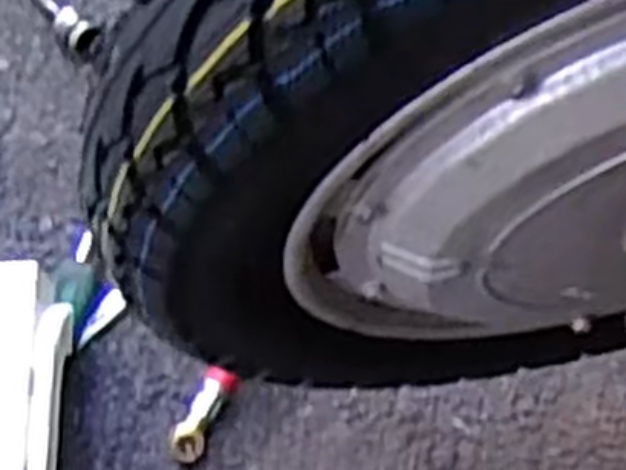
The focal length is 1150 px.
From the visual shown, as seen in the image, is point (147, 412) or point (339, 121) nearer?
point (339, 121)

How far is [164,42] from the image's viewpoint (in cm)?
26.7

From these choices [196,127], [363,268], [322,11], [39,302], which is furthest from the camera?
[39,302]

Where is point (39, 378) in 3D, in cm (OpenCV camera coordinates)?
(-14.0, 7.3, 58.7)

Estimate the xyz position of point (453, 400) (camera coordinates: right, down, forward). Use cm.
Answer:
(7.7, 9.1, 63.5)

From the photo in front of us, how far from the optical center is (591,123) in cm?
29.5

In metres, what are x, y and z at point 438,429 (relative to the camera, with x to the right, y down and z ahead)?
(0.068, 0.105, 0.627)

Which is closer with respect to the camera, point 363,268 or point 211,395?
point 363,268

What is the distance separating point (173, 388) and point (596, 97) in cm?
39.9

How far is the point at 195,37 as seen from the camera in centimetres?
26.0

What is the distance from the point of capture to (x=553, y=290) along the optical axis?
1.328ft

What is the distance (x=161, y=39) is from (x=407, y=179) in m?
0.094

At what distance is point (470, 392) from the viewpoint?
63.7cm

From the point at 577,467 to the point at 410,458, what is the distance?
89mm

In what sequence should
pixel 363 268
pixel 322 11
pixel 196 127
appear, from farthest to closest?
pixel 363 268, pixel 196 127, pixel 322 11

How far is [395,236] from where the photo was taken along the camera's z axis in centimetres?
34.9

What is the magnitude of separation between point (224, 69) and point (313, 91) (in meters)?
0.021

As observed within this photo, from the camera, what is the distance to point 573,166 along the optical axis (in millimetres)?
311

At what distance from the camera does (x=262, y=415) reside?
2.063 ft

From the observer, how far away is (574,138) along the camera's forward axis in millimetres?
299

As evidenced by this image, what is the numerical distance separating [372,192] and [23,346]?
0.310 metres

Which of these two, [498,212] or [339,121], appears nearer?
[339,121]

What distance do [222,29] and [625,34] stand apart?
10.2cm
